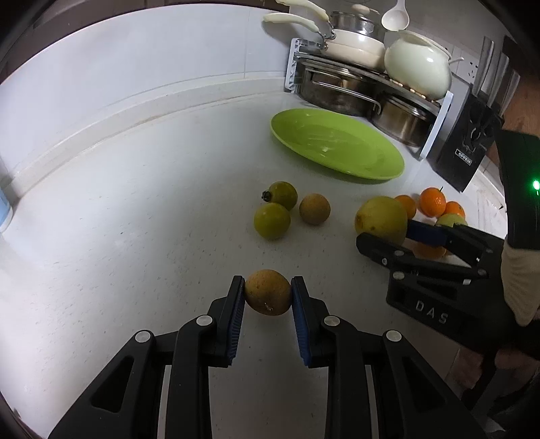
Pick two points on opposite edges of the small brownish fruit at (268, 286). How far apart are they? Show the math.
True span ≈ 2.6 cm
Edge pixels: (268, 269), (268, 315)
Apparent span = 315 − 269 = 46 px
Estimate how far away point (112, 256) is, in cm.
14.7
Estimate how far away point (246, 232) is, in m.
0.18
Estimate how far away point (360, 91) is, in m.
0.37
